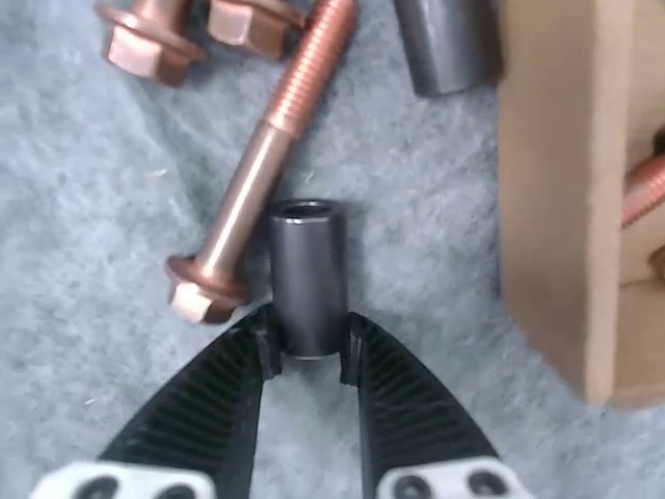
Estimate the distance between the camera and the brown cardboard box near (x=550, y=187). No need to be exact.

9 cm

Is the breadth of the short cylindrical sleeve near (x=307, y=265) smaller than 3 cm?

yep

The short cylindrical sleeve near (x=307, y=265) — how long is it? No need to be exact.

4 cm

Estimate how far the brown cardboard box near (x=550, y=187) lies from the long copper-coloured bolt near (x=265, y=176) in the physical scene. No need to be exact.

6 cm

